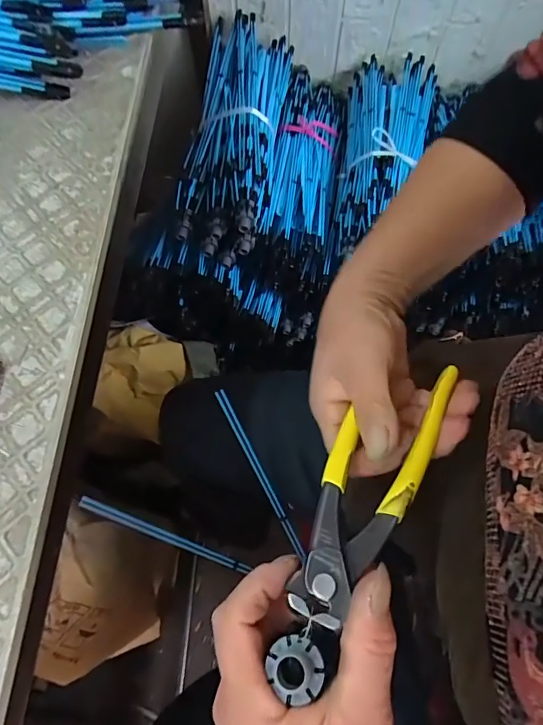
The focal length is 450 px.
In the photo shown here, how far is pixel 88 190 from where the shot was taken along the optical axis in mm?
332

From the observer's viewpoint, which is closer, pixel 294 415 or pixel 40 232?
pixel 40 232

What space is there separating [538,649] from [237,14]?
2.921 ft

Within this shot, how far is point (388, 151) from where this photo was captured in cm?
64.9

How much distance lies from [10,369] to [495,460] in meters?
0.27

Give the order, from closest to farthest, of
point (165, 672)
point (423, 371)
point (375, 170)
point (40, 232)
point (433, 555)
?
point (433, 555), point (40, 232), point (423, 371), point (375, 170), point (165, 672)

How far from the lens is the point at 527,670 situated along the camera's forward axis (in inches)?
6.91

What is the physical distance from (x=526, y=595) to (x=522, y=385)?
0.09 meters

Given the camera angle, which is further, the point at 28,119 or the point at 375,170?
the point at 375,170

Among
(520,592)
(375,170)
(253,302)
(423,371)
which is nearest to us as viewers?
(520,592)

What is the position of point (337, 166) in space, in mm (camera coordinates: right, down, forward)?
(107, -318, 738)

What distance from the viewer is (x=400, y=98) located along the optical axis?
704mm

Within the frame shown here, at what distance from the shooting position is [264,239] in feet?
2.04

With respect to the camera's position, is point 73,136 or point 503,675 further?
point 73,136

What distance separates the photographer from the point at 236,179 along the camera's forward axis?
1.903 feet

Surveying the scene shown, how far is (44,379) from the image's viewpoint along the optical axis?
273mm

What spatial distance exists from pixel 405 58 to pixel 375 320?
2.283ft

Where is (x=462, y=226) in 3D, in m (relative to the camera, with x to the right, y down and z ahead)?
(0.123, -0.088, 0.292)

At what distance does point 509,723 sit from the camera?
0.18 metres

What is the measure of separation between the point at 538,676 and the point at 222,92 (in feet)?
2.39

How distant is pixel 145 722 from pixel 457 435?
0.94 meters

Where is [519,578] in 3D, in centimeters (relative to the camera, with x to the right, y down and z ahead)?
(10.2, 8.9, 18.7)

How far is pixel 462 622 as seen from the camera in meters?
0.24
